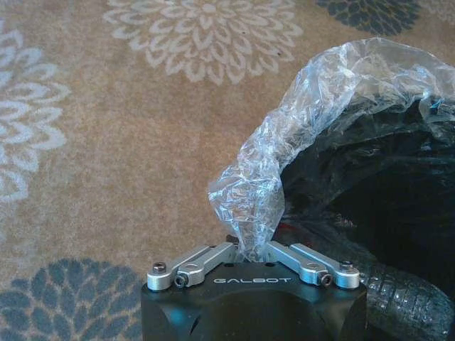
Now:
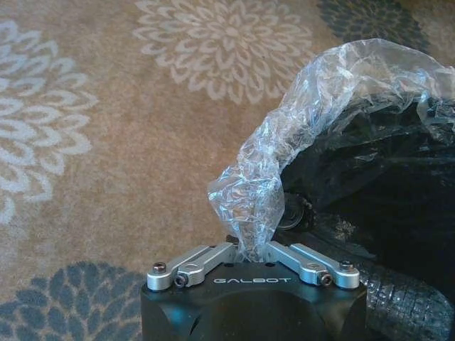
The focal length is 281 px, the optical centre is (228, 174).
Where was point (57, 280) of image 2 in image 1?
[39, 280]
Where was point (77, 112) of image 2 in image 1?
[49, 105]
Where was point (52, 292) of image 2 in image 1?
[34, 292]
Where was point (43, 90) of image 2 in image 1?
[9, 84]
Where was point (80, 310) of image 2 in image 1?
[65, 308]
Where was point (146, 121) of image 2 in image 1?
[123, 109]
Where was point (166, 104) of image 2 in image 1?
[143, 89]
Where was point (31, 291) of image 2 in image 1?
[12, 293]
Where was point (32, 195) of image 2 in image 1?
[6, 194]
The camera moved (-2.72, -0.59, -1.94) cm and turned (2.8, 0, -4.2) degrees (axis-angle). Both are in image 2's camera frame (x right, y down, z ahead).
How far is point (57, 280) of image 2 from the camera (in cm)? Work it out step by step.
In image 1: (39, 280)
Lens distortion: small
Corrected for the turn = (39, 280) rotated by (-2.8, 0, 4.2) degrees = (28, 281)
Shift in x = 28 − 57 = -29 px
Pixels from centre = 28 − 228 = -200 px
Depth = (focal length × move right − pixels from centre × move ahead) / shift = (281 × (-2.72) − (-200) × (-1.94)) / (-29) = (-764.32 − 388) / (-29) = -1152.32 / (-29) = 39.7 cm
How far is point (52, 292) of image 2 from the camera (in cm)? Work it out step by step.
In image 1: (34, 292)
Lens distortion: small
Corrected for the turn = (34, 292) rotated by (-2.8, 0, 4.2) degrees = (21, 293)
Shift in x = 21 − 52 = -31 px
Pixels from centre = 21 − 228 = -207 px
Depth = (focal length × move right − pixels from centre × move ahead) / shift = (281 × (-2.72) − (-207) × (-1.94)) / (-31) = (-764.32 − 401.58) / (-31) = -1165.9 / (-31) = 37.6 cm
